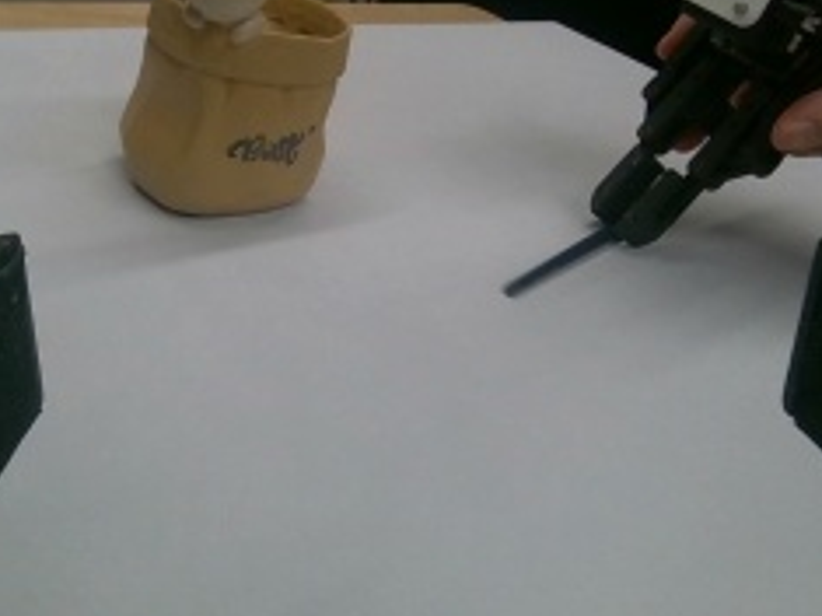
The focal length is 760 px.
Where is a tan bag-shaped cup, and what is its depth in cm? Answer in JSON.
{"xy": [236, 96], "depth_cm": 27.5}
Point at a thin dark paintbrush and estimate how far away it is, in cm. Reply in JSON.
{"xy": [557, 260], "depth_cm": 34.2}
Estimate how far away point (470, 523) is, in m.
0.21
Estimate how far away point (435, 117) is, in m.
0.46
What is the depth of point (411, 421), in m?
0.24
